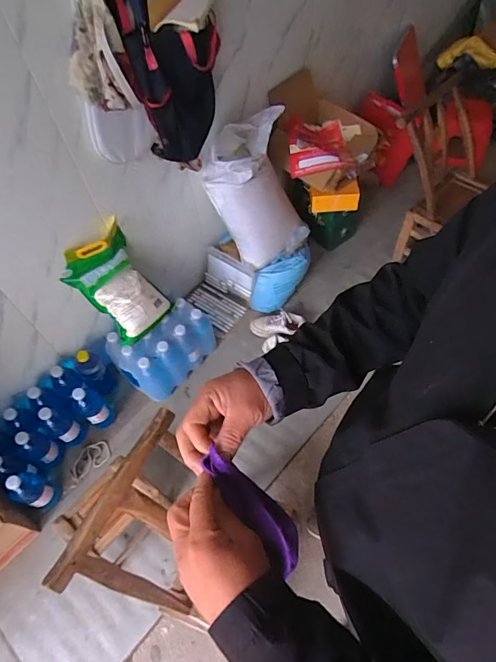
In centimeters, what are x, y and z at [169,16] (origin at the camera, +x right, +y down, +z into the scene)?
(-18.2, -73.6, 100.9)

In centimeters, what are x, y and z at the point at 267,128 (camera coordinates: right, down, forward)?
(7.3, -73.1, 152.5)

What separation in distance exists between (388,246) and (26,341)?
1706 mm

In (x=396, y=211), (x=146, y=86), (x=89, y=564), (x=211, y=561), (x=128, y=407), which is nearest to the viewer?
(x=211, y=561)

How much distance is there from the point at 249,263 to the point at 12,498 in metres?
1.273

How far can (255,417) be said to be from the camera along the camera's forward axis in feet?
1.405

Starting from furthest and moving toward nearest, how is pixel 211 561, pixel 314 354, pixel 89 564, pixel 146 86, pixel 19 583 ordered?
pixel 19 583, pixel 146 86, pixel 89 564, pixel 314 354, pixel 211 561

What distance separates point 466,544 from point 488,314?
149 mm

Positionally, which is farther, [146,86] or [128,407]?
[128,407]

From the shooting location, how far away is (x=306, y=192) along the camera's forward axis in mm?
1999

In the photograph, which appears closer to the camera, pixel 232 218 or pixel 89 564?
pixel 89 564

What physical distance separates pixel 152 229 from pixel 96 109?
506mm

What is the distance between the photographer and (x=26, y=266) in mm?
1332

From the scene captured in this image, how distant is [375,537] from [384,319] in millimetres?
236

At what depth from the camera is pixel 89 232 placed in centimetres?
142.7

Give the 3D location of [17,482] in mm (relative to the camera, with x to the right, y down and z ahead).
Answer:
(-742, 490, 1326)

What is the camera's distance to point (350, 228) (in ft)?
6.779

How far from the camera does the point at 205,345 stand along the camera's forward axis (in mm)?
1728

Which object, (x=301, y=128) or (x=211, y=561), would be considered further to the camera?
(x=301, y=128)

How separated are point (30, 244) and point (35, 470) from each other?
2.645 ft

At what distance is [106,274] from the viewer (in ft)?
4.863

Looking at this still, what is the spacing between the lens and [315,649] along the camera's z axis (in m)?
0.302

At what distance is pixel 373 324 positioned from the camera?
462mm
